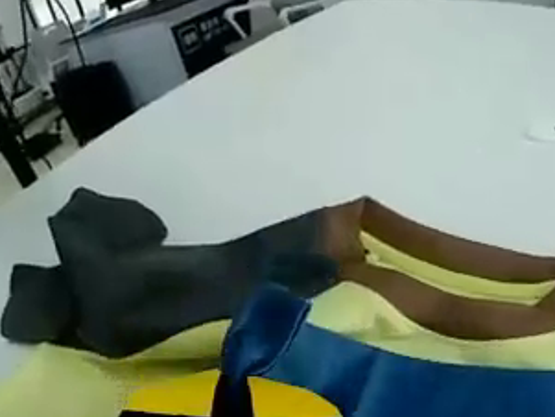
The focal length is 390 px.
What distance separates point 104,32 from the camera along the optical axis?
6.453 ft

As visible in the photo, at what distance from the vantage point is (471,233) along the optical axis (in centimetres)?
20.3

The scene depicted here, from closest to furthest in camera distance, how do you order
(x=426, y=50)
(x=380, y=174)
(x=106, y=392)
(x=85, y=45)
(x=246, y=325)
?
(x=246, y=325)
(x=106, y=392)
(x=380, y=174)
(x=426, y=50)
(x=85, y=45)

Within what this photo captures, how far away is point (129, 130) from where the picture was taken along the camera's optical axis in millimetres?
436

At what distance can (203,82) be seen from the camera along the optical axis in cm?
51.8

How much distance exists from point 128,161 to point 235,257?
0.216m

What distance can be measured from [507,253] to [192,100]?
398mm

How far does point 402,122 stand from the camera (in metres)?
0.316

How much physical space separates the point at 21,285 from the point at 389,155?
27.3 cm

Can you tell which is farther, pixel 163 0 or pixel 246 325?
pixel 163 0

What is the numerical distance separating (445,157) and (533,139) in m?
0.085

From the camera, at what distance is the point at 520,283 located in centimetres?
16.2

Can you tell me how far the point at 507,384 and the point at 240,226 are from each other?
182 mm

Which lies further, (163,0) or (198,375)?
(163,0)

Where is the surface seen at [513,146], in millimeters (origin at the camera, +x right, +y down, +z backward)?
(183, -45, -257)

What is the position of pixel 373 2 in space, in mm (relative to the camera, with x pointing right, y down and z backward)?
(231, -461, -780)

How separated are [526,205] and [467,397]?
13.6 cm

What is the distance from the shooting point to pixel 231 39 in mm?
2055

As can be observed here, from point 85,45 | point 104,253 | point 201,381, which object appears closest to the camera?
point 201,381

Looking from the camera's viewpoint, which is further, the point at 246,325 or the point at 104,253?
the point at 104,253

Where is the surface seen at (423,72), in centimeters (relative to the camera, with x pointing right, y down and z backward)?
(16.7, -14.9, -39.8)

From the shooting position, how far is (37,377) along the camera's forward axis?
16.9 centimetres

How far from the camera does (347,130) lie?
0.324 meters
